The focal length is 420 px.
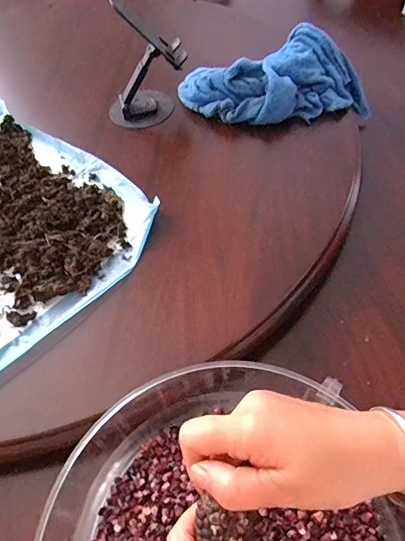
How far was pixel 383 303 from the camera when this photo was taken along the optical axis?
43.2 centimetres

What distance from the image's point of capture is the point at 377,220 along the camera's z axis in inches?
18.86

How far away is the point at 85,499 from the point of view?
1.135ft

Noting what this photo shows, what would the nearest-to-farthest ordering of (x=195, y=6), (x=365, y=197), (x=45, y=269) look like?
(x=45, y=269) < (x=365, y=197) < (x=195, y=6)

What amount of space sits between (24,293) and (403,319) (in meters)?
0.38

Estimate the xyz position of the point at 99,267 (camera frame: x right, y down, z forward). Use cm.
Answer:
(-10.6, -0.3, 43.8)

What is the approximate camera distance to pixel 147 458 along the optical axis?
13.91 inches

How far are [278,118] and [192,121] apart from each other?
0.12 metres

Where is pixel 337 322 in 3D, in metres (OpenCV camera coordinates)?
(0.134, 0.052, 0.420)

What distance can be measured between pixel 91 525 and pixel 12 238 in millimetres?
285

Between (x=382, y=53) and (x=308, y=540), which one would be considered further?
(x=382, y=53)

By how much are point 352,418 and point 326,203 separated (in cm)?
27.0

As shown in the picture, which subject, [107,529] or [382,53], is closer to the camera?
[107,529]

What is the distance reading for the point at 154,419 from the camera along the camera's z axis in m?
0.38

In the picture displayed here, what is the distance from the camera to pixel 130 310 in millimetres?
406

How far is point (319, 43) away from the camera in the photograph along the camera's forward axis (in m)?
0.56

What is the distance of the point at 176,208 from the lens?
1.596ft

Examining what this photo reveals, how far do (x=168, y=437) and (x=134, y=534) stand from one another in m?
0.07

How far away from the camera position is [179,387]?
0.40 m

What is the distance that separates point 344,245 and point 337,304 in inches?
2.81

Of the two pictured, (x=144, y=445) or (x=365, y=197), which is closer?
(x=144, y=445)

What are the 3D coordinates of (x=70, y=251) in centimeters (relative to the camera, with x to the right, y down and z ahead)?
(-13.3, -2.0, 43.0)

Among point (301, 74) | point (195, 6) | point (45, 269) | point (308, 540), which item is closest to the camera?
point (308, 540)
